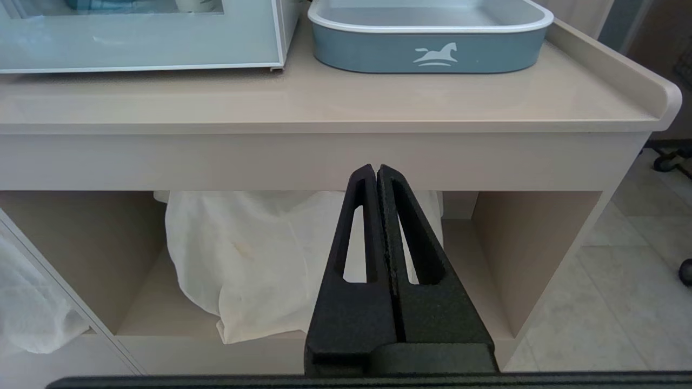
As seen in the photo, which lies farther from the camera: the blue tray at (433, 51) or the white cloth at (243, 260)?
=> The white cloth
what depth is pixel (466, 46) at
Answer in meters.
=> About 0.438 m
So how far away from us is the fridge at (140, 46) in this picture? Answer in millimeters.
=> About 430 mm
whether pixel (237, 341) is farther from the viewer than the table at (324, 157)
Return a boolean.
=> True
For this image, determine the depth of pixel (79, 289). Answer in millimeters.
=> About 619 mm
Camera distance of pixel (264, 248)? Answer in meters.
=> About 0.648 m
